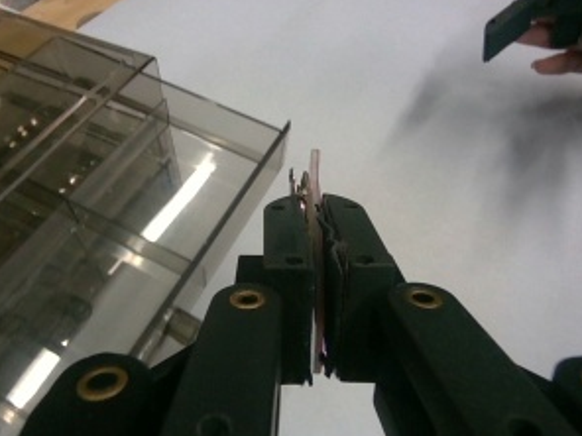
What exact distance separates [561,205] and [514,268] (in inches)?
2.91

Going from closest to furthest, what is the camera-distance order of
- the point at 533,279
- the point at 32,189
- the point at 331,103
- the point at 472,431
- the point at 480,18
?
the point at 472,431
the point at 32,189
the point at 533,279
the point at 331,103
the point at 480,18

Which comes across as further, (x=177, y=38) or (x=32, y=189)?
(x=177, y=38)

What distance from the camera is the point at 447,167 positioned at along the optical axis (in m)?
0.323

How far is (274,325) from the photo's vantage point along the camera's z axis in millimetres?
65

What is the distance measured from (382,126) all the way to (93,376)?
317mm

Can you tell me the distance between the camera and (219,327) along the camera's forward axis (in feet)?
0.210

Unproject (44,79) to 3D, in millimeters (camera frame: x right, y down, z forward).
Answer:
(-140, -79, 233)

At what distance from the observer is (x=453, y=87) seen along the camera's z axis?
378mm

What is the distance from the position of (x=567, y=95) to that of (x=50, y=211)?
420mm

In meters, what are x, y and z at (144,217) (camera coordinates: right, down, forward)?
(-0.090, -0.001, 0.258)

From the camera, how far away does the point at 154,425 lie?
0.057 m

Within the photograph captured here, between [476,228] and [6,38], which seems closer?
[6,38]

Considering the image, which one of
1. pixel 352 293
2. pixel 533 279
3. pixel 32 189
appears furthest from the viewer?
pixel 533 279

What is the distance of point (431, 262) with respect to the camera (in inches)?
10.80

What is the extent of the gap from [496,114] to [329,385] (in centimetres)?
26.9

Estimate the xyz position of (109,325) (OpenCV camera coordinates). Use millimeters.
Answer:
(-101, 59, 230)

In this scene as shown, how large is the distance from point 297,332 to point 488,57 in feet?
0.906

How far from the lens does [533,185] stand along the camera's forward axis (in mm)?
321

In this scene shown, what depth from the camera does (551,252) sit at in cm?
28.8

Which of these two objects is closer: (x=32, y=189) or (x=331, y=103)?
(x=32, y=189)

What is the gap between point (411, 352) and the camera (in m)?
0.063

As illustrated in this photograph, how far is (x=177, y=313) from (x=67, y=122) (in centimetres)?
9.5
